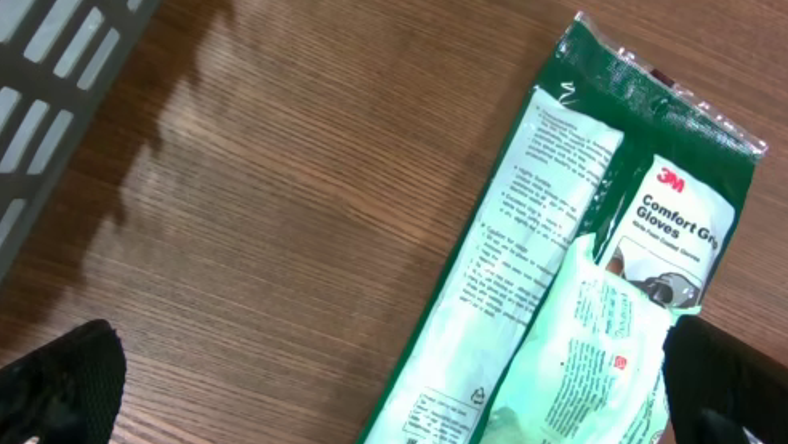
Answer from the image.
**Question:** Tell me how far the end effector's fingertips are from the packet at (x=623, y=169). Give it in centimeters. A rough figure will do.
**Answer:** 21 centimetres away.

